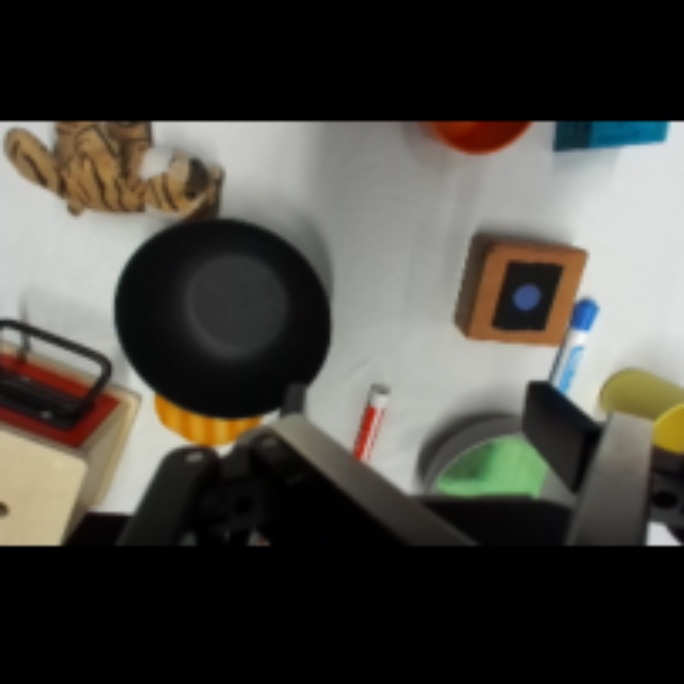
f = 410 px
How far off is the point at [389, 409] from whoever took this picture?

about 17.2 in

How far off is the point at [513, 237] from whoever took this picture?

about 14.8 in

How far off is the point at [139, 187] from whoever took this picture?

about 11.9 in

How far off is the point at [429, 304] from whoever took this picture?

about 15.6 in

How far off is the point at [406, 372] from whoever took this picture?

about 16.7 in

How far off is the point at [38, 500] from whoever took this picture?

about 13.6 in

